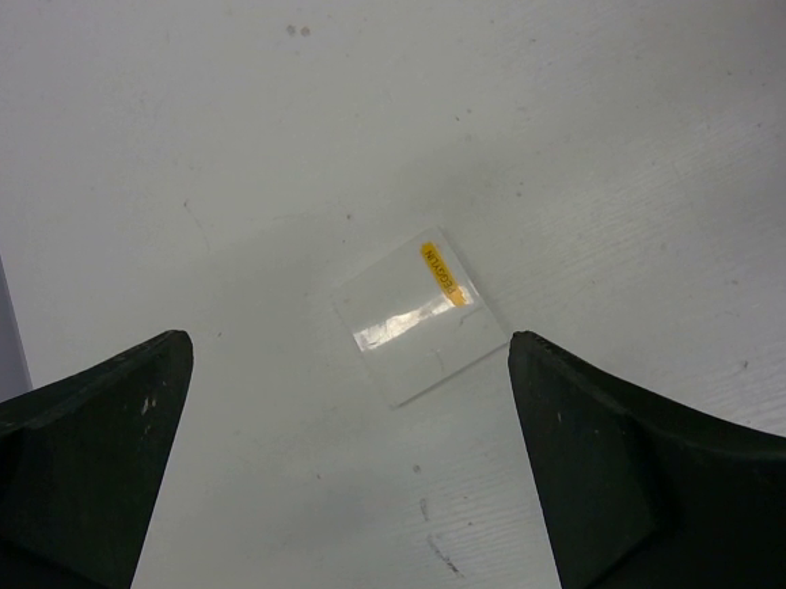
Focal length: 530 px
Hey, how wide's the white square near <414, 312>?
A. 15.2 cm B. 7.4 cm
B

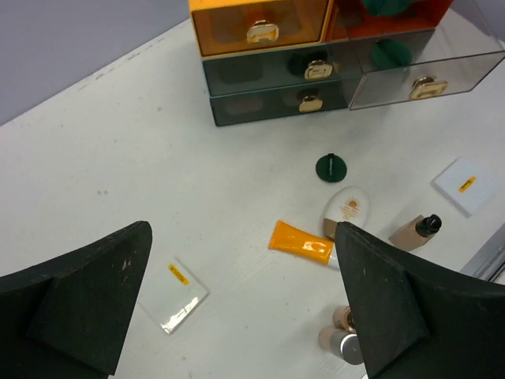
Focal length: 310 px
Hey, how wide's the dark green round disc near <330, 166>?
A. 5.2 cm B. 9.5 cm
A

